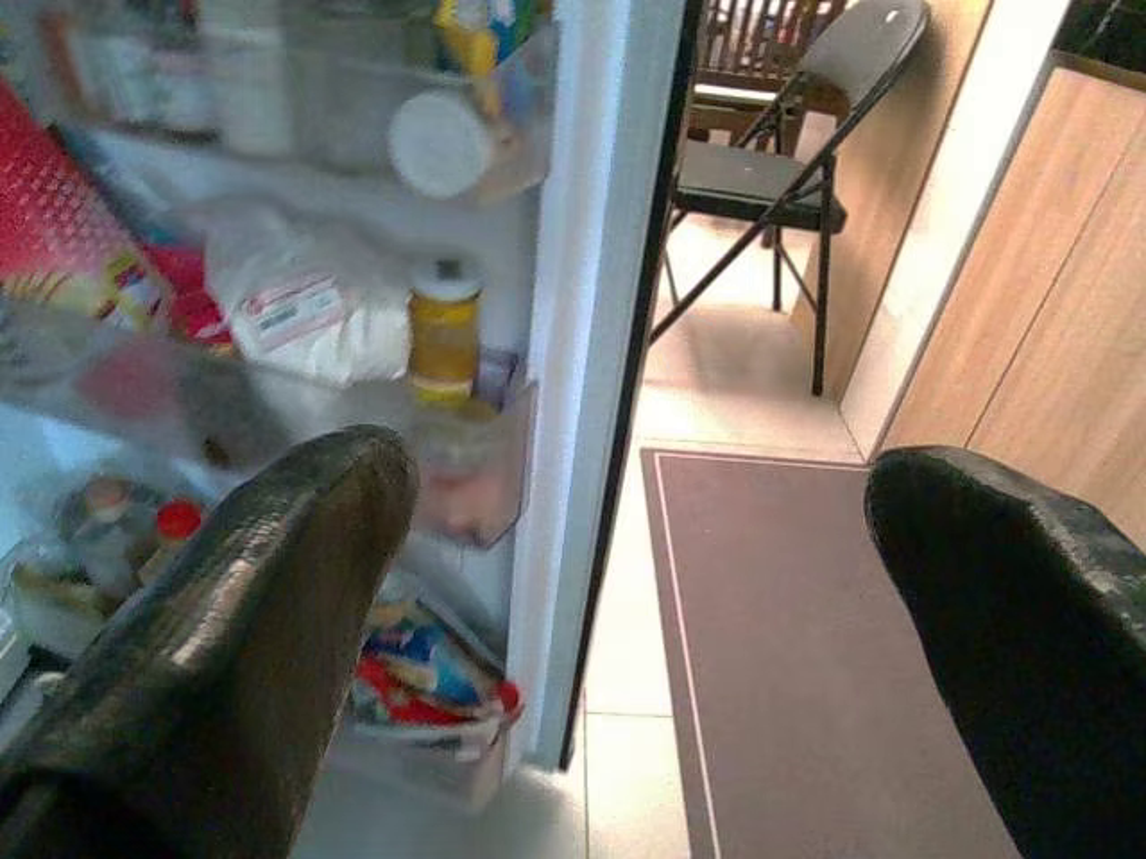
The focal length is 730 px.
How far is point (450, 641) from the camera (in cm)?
62.6
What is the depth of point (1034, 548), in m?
0.07
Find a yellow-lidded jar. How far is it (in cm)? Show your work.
Position in the image: (448, 287)
Endpoints: (445, 258), (445, 401)
Apparent size = 401 − 258 = 143 px
Actual size ≈ 8.4 cm
Distance = focal length × actual size / apparent size = 730 × 8.4 / 143 = 42.9 cm
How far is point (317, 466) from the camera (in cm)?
8.0
